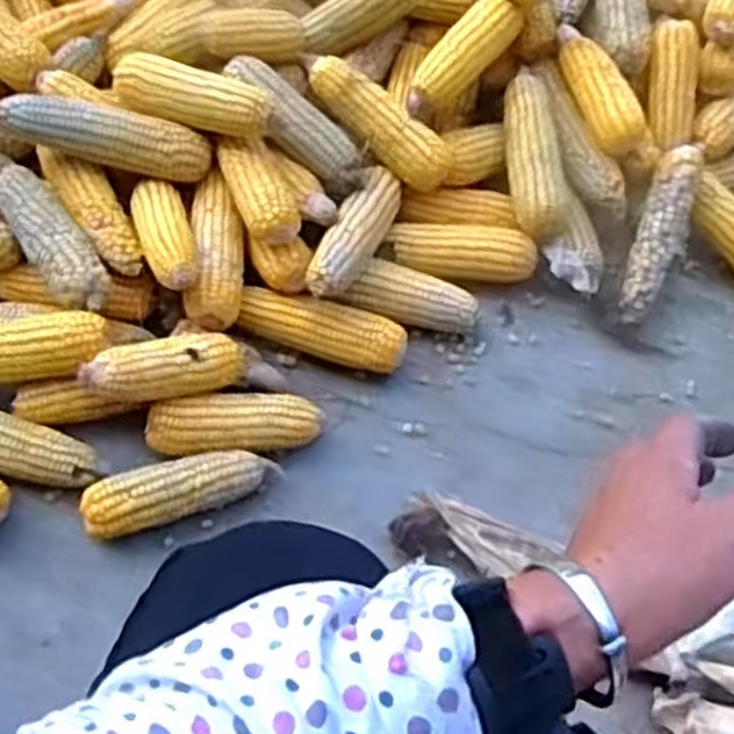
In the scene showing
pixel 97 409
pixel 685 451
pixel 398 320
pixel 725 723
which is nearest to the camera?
pixel 685 451

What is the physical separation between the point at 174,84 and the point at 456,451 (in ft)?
1.44

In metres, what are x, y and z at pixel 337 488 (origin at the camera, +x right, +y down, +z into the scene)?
(-0.028, 0.109, 0.851)

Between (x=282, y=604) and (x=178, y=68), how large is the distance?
0.64 meters

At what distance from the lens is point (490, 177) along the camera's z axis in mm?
1008

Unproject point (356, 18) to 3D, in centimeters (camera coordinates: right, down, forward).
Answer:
(-1.2, -36.1, 94.5)

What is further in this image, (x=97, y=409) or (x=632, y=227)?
(x=632, y=227)

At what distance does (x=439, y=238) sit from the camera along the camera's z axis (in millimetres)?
944

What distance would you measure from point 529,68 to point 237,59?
0.33 metres

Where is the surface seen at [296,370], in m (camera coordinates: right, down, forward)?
(-0.069, 0.002, 0.891)

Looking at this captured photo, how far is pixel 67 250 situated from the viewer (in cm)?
81.4

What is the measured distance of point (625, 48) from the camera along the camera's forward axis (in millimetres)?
1014

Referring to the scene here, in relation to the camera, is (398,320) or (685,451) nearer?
(685,451)

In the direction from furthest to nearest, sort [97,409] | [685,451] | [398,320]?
[398,320]
[97,409]
[685,451]

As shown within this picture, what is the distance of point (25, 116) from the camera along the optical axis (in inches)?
32.57

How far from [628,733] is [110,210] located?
641 mm

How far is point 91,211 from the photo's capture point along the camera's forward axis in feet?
2.81

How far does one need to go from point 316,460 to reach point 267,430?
6.1cm

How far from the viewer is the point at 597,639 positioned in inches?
13.13

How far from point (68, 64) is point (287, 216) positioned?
0.995ft

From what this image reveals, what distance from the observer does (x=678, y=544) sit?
35.0 cm

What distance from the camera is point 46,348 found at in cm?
79.9
